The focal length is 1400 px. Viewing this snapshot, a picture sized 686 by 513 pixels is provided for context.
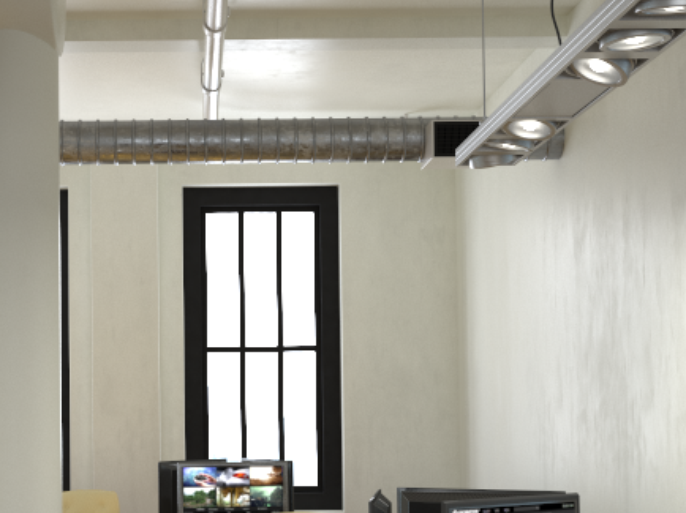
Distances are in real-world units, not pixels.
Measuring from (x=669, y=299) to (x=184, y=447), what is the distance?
271 inches

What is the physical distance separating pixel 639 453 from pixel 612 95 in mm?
2293

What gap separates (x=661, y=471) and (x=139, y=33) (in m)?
4.65

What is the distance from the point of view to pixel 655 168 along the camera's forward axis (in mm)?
8385

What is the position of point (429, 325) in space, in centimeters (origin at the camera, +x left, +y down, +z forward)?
(-85, 71, 1426)

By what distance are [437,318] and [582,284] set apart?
4.50 metres

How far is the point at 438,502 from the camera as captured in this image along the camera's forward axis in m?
6.33

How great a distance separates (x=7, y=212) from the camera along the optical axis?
7.36 m

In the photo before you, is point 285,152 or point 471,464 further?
point 471,464

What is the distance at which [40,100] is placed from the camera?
296 inches

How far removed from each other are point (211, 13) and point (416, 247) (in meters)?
6.25

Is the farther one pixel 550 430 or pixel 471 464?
pixel 471 464

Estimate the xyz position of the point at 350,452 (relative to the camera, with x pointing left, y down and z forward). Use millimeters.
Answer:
(-65, 1967, 14035)

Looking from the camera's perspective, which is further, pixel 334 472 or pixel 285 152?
pixel 334 472

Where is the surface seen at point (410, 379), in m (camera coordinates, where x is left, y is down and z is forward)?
(-0.66, 1.25, 14.18)

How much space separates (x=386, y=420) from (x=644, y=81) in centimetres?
626

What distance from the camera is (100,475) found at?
13499 mm

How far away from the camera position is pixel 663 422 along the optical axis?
8185 mm

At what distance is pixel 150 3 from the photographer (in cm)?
962

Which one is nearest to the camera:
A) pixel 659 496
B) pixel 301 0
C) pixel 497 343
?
pixel 659 496

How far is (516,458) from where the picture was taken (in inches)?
462

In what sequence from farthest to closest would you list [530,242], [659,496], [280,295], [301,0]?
1. [280,295]
2. [530,242]
3. [301,0]
4. [659,496]

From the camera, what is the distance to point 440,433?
557 inches
